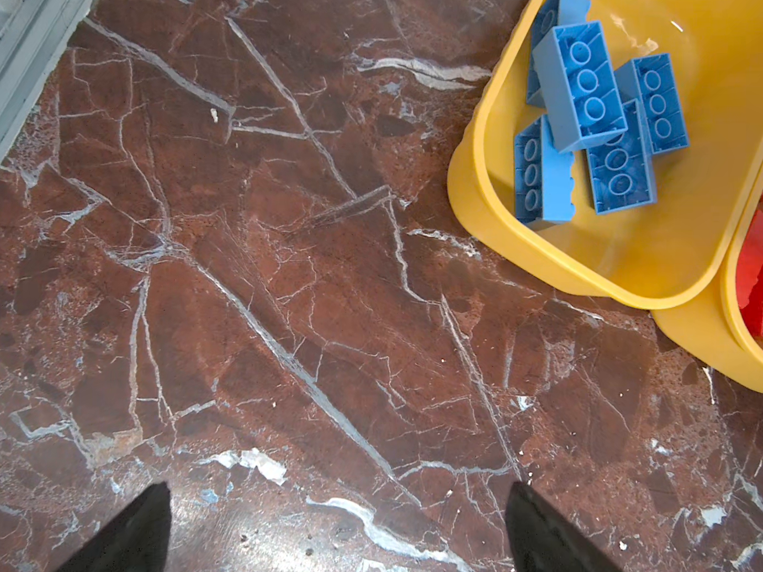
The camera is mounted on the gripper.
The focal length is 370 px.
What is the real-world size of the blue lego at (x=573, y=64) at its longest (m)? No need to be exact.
0.07 m

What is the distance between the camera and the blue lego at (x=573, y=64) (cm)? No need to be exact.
22 cm

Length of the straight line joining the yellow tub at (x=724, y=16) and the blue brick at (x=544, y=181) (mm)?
188 mm

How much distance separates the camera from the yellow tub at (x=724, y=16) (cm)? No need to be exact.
26 cm

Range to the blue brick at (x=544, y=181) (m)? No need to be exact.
0.24 m

